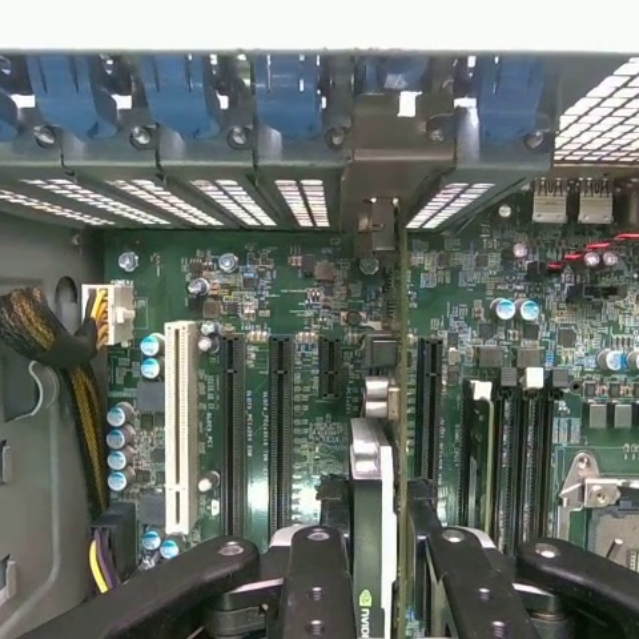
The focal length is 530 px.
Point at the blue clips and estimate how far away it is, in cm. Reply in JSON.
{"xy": [289, 93], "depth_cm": 9.6}
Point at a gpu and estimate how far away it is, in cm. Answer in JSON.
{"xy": [370, 534], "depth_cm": 12.4}
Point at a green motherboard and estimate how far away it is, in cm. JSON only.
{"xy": [553, 305], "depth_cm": 21.9}
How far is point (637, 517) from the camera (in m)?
0.221
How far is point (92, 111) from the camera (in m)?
0.098
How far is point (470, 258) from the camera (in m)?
0.218
